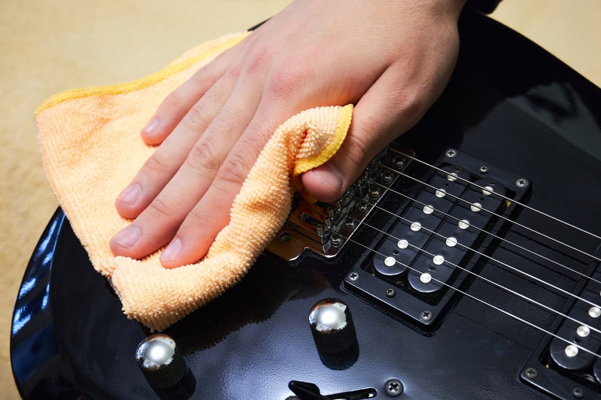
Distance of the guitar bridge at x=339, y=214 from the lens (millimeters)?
The guitar bridge at x=339, y=214 sits about 474 mm away.
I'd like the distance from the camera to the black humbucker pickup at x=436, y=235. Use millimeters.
Maybe 461 mm.
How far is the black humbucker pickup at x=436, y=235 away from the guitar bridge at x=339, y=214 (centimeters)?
4.9 cm
